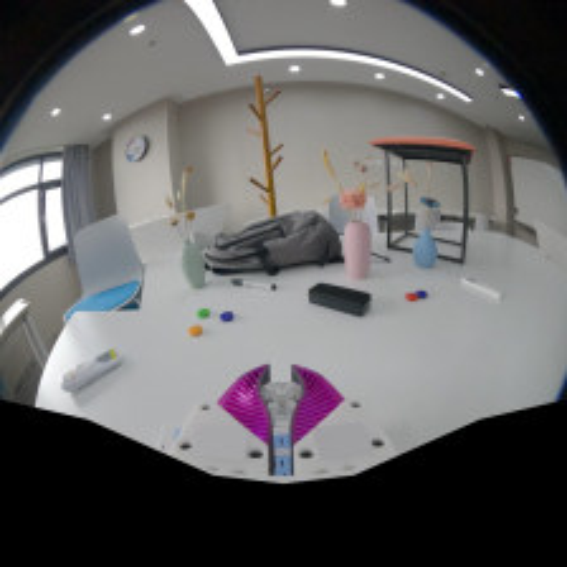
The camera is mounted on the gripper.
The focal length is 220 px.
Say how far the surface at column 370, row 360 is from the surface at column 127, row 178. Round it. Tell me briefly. Looks like 3.1 metres.
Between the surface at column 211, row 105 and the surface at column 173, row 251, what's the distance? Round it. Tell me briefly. 2.2 metres
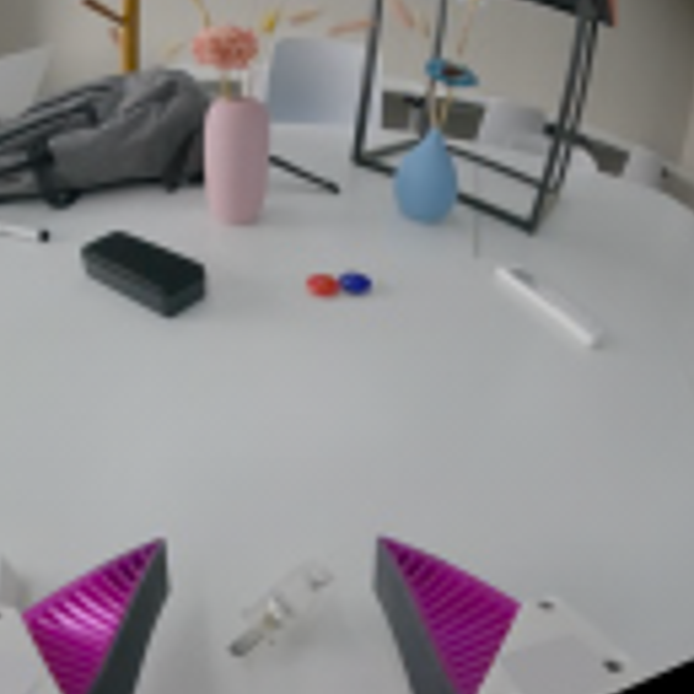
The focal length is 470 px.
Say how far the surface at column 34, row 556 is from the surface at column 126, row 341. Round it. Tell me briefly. Looks like 0.2 metres.
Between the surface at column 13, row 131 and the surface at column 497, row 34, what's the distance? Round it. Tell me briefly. 3.0 metres
